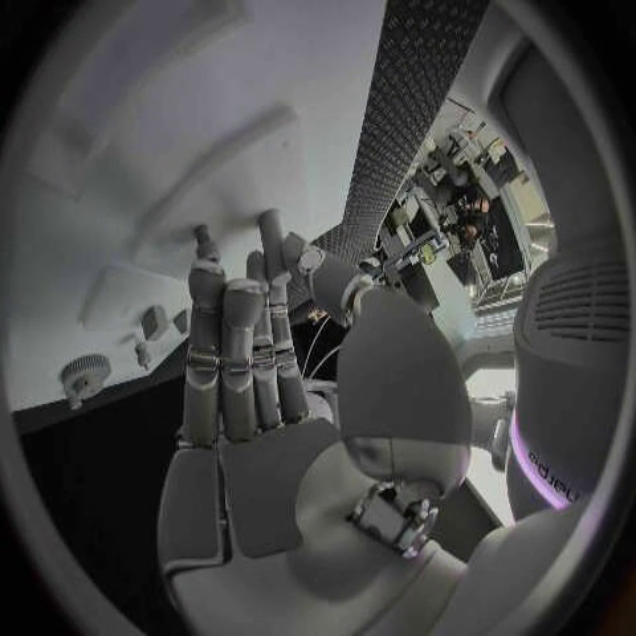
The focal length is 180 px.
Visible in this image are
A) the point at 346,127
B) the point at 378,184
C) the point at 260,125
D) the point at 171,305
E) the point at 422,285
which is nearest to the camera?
the point at 260,125

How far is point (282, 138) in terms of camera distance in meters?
0.075

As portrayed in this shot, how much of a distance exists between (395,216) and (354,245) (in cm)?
122.1

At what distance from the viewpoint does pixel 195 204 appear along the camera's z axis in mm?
76

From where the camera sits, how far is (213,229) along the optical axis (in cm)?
10.1

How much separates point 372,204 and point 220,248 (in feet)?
0.723

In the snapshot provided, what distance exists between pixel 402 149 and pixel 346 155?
8.7 centimetres

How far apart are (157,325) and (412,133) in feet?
0.888

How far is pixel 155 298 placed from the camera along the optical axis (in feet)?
0.359

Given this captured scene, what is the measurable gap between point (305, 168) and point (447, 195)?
2.781 metres

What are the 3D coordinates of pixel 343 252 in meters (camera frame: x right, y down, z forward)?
(0.066, -0.115, 0.380)

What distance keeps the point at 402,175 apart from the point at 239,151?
8.92 inches

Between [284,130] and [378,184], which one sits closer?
[284,130]

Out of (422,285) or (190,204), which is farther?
(422,285)

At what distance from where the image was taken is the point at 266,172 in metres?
0.090

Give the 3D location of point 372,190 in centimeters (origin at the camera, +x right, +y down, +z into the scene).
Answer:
(7.6, -13.2, 20.1)

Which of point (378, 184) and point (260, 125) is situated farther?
point (378, 184)

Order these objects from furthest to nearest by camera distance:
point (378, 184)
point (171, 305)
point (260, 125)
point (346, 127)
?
point (378, 184)
point (171, 305)
point (346, 127)
point (260, 125)

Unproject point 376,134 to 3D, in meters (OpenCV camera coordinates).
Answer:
(0.052, -0.122, 0.113)

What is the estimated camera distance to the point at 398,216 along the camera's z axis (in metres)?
1.295

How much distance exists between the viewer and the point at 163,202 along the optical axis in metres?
0.062

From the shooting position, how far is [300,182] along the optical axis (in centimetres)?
11.4

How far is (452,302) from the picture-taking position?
10.050 feet
